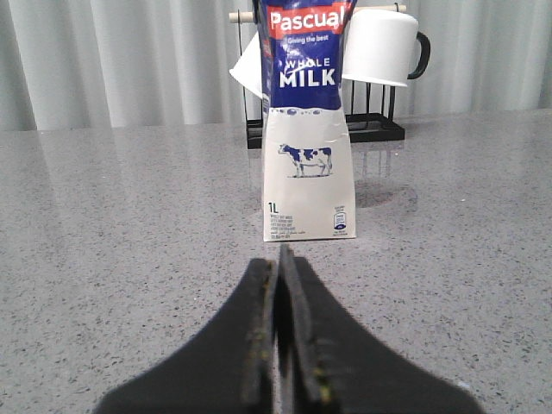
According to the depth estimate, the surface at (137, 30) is 72.3 centimeters from the camera.
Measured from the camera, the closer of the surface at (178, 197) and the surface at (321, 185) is the surface at (321, 185).
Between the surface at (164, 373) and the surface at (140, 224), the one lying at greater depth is the surface at (140, 224).
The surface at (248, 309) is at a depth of 8.7 centimeters.
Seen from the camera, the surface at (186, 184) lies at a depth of 47.9 centimeters.
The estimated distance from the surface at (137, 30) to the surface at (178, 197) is 41.6 centimeters.
